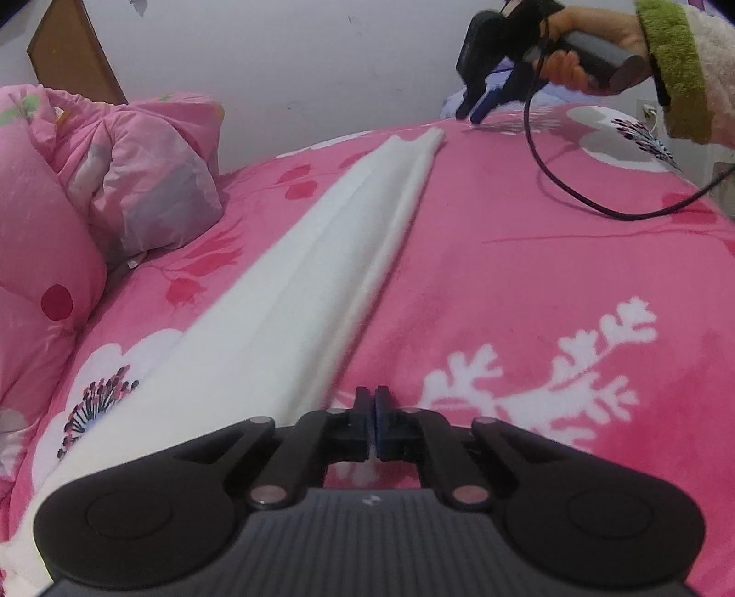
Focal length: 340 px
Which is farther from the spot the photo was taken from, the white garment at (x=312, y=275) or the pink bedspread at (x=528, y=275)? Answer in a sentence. Given the white garment at (x=312, y=275) and the pink bedspread at (x=528, y=275), the farther one from the lens is the white garment.
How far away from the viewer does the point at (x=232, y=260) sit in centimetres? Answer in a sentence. Judging by eye, the point at (x=232, y=260) is 31.3 centimeters from the camera.
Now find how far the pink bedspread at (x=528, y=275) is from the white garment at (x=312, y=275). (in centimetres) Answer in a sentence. Taking depth into account, the white garment at (x=312, y=275) and the pink bedspread at (x=528, y=275) are 12.9 centimeters apart.
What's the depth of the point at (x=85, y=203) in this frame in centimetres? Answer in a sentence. The image puts the point at (x=85, y=203) at a depth of 32.2 centimeters.
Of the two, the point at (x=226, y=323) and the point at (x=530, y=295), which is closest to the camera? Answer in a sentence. The nearer to the camera, of the point at (x=226, y=323) and the point at (x=530, y=295), is the point at (x=530, y=295).
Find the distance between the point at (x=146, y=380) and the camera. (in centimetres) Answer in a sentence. Measured from the camera, the point at (x=146, y=380) is 19.3 centimeters away.
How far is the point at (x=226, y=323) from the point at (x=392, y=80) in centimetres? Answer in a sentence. The Euclidean distance from the point at (x=226, y=323) to the point at (x=392, y=80) measures 111.6 centimeters.
